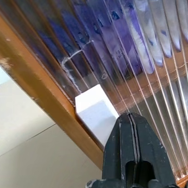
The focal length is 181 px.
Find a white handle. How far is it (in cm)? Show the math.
Pixel: (96, 114)
Endpoints: (85, 124), (113, 106)
Size in the image = √((113 − 85)² + (124 − 106)²) = 33 px
Real size ≈ 1.8 cm
Distance from the camera = focal length × real size ÷ size in the image = 181 × 1.8 ÷ 33 = 9.9 cm
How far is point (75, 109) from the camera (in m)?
0.102
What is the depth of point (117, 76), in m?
0.107
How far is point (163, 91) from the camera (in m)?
0.121
